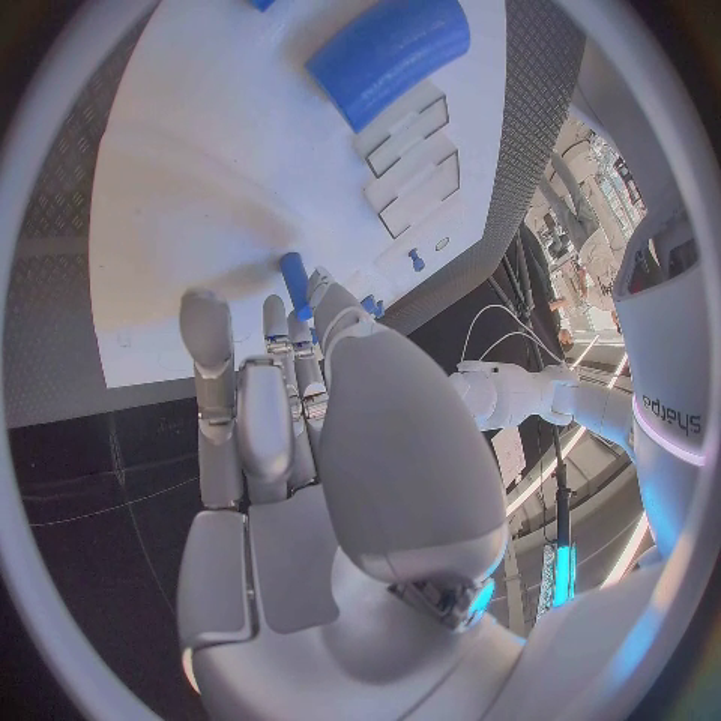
the spot at pixel column 499, row 433 behind the spot at pixel column 391, row 317 (depth) (centimetres): 53
camera-to-spot at pixel column 197, row 269 distance (centimetres): 11
the spot at pixel column 257, row 266 observed depth (centimetres): 14
the spot at pixel column 346, row 141-the spot at pixel column 190, row 461 closer to camera: spot at pixel column 346, row 141
sensor-to-spot at pixel column 464, row 316 distance (centimetres): 70
line length the spot at pixel column 346, row 141 to the spot at pixel column 391, row 317 (centimetres): 35
estimated 3D distance, the spot at pixel column 257, row 266 to the spot at pixel column 464, row 316 (centimetres): 76
